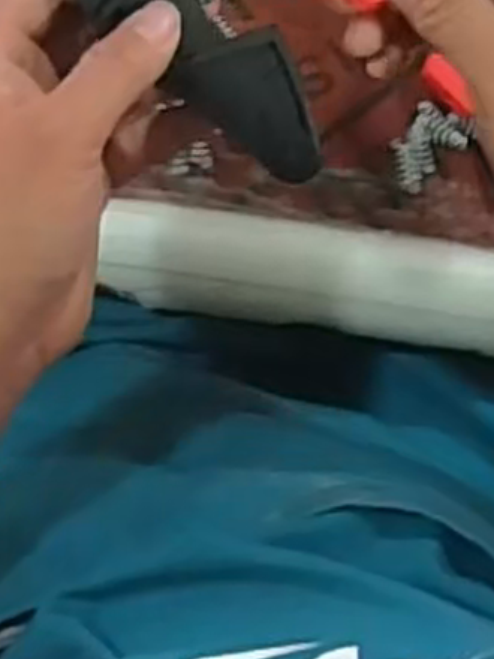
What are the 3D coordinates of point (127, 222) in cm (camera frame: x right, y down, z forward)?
(-5.0, -4.5, 46.8)

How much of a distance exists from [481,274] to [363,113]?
0.280 ft

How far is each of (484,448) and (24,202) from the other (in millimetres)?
283

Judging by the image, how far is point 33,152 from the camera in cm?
30.1

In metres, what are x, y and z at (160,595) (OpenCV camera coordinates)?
(-0.025, 0.075, 0.333)

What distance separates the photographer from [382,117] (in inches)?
19.14

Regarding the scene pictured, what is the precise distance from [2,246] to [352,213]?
0.710ft

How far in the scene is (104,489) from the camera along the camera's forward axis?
39.8 centimetres

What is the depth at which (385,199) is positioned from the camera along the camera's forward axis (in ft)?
1.606

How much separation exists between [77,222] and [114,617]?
0.111 m

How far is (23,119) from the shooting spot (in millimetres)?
301

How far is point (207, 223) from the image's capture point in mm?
474

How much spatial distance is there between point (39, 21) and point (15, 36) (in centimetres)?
1.2

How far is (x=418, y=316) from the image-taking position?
0.485 m

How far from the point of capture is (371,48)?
1.140ft

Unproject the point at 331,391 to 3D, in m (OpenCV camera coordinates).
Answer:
(0.037, 0.027, 0.513)

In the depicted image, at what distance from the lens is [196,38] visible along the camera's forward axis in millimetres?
339

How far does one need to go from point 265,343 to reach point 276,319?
0.056 ft
